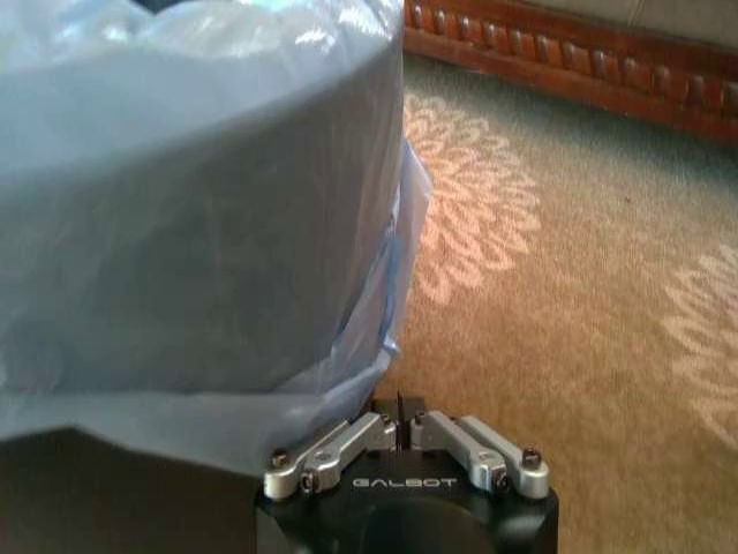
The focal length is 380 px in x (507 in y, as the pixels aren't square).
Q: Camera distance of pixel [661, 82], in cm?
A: Around 50.8cm.
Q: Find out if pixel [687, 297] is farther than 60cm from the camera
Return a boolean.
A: False
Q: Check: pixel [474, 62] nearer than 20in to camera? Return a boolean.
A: False
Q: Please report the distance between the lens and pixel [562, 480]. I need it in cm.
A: About 31.0cm.
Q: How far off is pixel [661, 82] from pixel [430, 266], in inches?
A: approx 14.9in
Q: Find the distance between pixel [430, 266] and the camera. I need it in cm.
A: Somewhere near 45.4cm.
